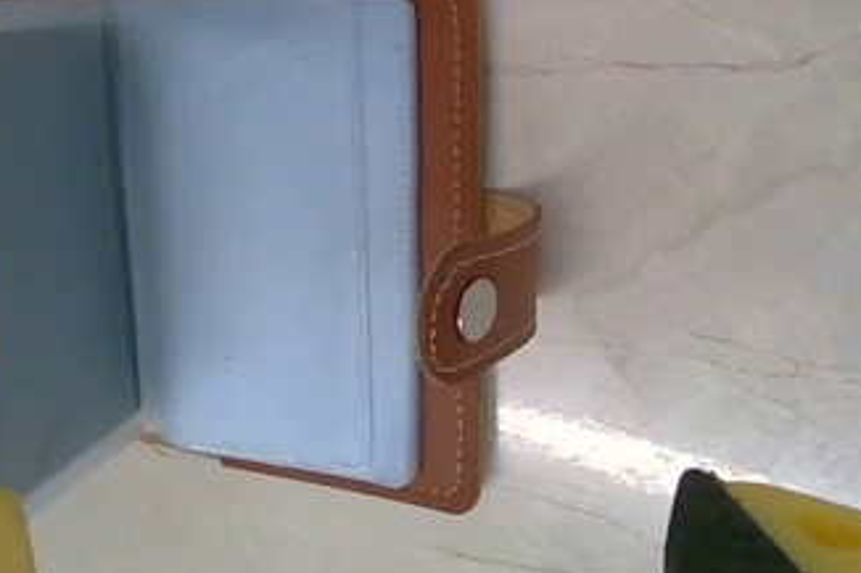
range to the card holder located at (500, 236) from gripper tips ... 8 cm
